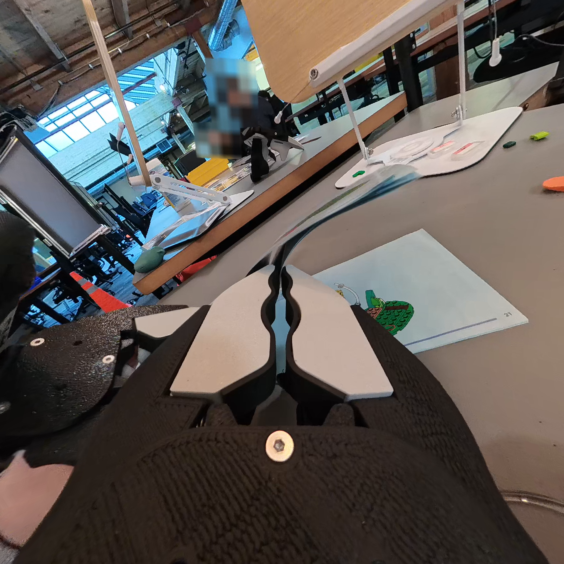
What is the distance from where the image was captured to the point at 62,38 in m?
3.832

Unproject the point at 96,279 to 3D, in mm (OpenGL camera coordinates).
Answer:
(-3889, 58, -4952)

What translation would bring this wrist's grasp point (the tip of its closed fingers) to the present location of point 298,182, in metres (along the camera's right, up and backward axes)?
(0.036, 0.207, -0.368)

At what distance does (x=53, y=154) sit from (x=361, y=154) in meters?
7.033

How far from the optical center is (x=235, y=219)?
479 mm

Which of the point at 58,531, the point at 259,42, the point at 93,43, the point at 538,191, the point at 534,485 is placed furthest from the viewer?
the point at 93,43

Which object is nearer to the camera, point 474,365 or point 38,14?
point 474,365

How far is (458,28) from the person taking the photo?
291 millimetres

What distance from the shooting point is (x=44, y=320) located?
11.724 feet

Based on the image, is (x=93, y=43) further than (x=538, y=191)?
Yes

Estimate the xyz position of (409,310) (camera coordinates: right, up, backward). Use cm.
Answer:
(9.5, -2.1, -17.6)

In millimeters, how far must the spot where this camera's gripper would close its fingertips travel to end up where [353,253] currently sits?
146

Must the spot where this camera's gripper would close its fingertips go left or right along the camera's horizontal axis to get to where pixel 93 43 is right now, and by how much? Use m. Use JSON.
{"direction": "left", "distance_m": 3.129}

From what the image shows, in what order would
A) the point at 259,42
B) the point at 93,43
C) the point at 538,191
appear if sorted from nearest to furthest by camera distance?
1. the point at 538,191
2. the point at 259,42
3. the point at 93,43

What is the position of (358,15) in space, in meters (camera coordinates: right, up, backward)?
(0.095, 0.332, -0.294)

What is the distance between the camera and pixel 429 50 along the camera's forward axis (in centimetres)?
145.6

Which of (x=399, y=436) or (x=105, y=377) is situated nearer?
(x=399, y=436)

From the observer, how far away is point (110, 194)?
85.78 inches

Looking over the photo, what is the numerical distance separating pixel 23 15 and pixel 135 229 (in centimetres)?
314.7

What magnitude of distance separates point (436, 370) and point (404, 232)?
0.155 m

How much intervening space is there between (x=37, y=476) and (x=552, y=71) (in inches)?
28.38

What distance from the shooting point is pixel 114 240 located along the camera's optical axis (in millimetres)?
2968

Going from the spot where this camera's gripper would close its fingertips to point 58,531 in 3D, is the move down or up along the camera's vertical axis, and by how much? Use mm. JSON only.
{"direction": "down", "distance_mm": 52}

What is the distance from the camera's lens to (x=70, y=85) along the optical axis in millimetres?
4293

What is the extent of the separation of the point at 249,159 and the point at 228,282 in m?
1.156

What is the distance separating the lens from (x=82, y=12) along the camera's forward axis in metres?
3.648

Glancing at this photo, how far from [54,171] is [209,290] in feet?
2.179
